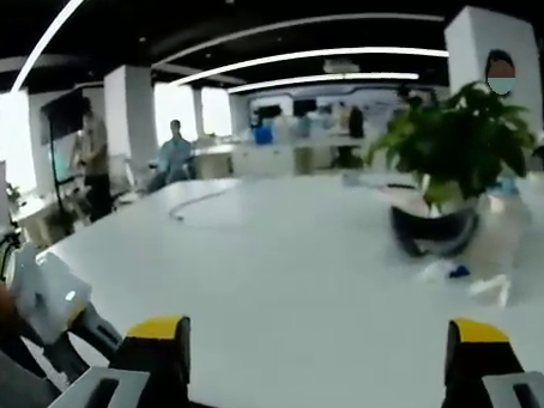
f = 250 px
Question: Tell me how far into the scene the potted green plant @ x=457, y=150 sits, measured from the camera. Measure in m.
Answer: 0.349m.

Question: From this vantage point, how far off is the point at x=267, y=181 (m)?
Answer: 1.155m.

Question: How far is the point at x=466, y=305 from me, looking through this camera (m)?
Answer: 0.259m.

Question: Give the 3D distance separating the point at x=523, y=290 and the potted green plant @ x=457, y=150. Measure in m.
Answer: 0.274m.

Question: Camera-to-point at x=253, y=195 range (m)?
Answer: 0.960m.

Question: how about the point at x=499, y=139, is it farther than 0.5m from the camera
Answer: No.

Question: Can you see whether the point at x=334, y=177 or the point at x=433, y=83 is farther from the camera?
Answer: The point at x=433, y=83.

